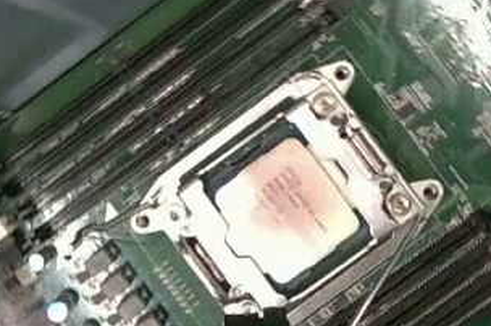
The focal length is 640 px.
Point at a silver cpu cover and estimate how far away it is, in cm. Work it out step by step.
Position in the image: (297, 217)
Edges: (197, 272), (374, 141)
Apparent size = sqrt((374 - 197)^2 + (272 - 141)^2) = 220 px
Real size: about 8.3 cm
Distance = focal length * real size / apparent size = 640 * 8.3 / 220 = 24.1 cm
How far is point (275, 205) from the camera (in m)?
0.235
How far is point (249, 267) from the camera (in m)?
0.236
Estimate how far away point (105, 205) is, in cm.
24.6
